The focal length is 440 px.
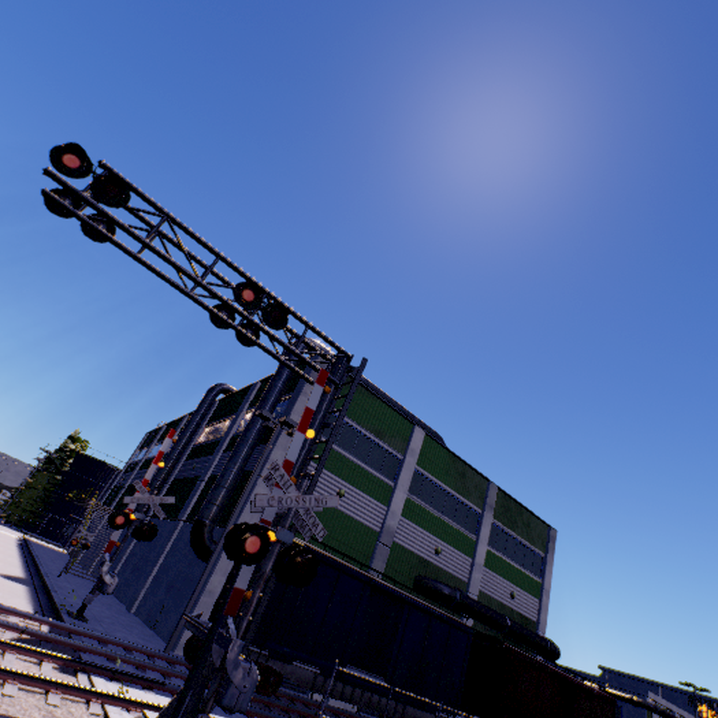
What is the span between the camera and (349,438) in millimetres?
24832

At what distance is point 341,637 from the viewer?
16.0m

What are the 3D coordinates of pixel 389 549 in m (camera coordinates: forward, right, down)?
(24.20, 1.75, 10.77)

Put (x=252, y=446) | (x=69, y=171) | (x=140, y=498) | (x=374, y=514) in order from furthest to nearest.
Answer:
(x=374, y=514) > (x=252, y=446) > (x=140, y=498) > (x=69, y=171)

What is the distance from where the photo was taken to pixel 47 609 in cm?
1682

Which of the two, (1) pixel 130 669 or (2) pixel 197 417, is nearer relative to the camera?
(1) pixel 130 669

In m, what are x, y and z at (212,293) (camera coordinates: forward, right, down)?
(10.23, -3.34, -1.46)

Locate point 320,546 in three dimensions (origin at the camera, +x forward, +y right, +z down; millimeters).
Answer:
(21993, -1872, 9600)

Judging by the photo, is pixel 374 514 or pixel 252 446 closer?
pixel 252 446

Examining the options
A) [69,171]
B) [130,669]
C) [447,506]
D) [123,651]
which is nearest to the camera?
[69,171]

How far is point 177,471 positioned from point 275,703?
2230cm

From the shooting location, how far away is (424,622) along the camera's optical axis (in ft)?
60.4

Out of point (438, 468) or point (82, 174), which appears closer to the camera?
point (82, 174)

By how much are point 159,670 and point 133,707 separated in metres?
4.41

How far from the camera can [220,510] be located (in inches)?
798

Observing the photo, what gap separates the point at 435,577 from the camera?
26.0m

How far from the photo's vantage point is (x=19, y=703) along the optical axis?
771cm

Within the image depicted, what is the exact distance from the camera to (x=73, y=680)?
9718 millimetres

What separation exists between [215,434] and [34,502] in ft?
152

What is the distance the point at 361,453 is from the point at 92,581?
21643 mm

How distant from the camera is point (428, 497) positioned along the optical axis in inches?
1078

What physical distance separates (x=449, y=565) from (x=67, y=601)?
65.6ft

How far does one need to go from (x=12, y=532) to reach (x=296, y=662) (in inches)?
2100
